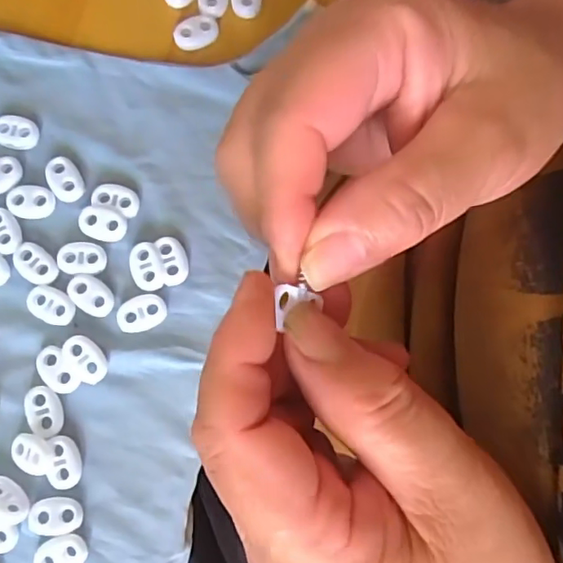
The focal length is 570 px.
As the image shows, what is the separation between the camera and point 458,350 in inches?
8.40

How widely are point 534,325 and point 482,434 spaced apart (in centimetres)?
4.1

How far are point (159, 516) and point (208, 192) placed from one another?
149 millimetres

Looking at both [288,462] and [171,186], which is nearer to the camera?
[288,462]

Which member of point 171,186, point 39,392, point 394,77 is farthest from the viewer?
point 171,186

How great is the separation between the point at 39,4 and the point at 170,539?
10.50 inches

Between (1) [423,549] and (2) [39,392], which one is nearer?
(1) [423,549]

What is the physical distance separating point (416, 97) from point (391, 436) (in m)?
0.09

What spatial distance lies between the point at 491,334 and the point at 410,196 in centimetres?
8.0

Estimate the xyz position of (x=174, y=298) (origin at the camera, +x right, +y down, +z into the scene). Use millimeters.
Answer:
(-49, 8, 255)

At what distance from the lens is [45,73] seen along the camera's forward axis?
0.28 m

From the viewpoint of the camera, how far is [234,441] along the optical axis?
0.12 meters

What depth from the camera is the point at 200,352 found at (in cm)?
24.9

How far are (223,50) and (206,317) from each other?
134 millimetres

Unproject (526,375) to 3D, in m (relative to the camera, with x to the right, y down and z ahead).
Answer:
(0.077, 0.031, 0.191)

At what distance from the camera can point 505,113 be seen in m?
0.16

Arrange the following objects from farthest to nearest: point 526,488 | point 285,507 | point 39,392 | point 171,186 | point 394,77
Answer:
point 171,186 → point 39,392 → point 526,488 → point 394,77 → point 285,507

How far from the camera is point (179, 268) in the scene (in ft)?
0.84

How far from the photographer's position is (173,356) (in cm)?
24.7

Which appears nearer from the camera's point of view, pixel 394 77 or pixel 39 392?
pixel 394 77

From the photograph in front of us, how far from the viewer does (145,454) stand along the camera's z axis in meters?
0.24

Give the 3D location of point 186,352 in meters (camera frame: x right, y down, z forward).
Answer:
(-0.043, 0.032, 0.248)

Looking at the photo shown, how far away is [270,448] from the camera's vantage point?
0.12 meters
